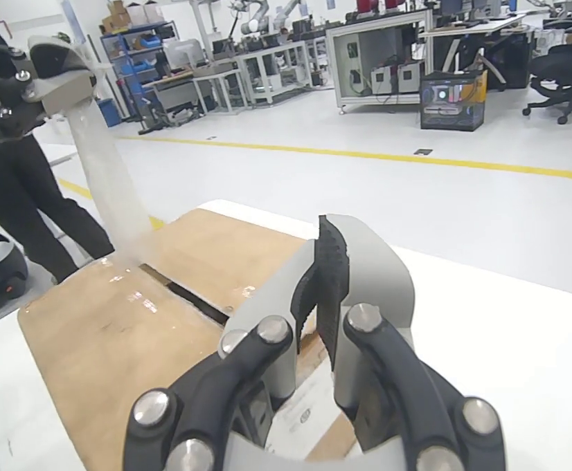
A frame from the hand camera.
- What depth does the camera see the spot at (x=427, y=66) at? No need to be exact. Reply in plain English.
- The camera is 2.9 m from the spot at (x=427, y=66).
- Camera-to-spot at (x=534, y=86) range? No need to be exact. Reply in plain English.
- About 2.4 m from the camera.
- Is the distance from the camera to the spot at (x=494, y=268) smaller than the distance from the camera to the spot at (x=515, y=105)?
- Yep.
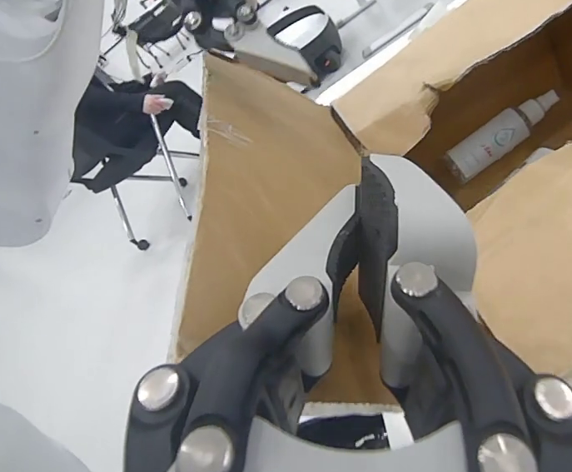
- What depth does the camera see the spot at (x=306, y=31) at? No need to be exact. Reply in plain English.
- The camera is 2.0 m from the spot at (x=306, y=31).
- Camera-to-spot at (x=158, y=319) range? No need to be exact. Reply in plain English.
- About 1.9 m from the camera.
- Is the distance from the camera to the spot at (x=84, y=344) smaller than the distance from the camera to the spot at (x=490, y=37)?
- Nope.
